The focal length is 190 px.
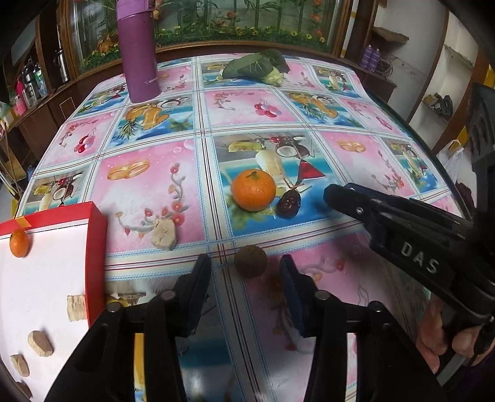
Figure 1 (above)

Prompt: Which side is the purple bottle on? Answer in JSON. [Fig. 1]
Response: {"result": "left"}

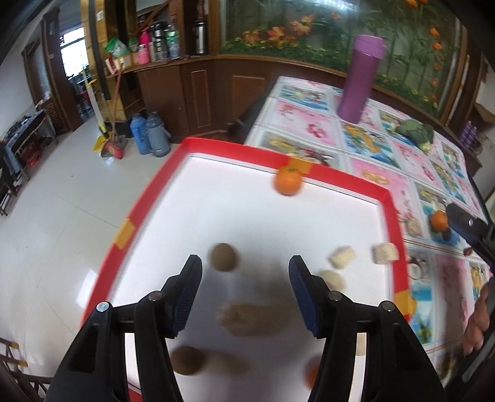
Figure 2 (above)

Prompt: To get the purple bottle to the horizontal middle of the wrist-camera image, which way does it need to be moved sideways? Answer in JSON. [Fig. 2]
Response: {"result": "left"}

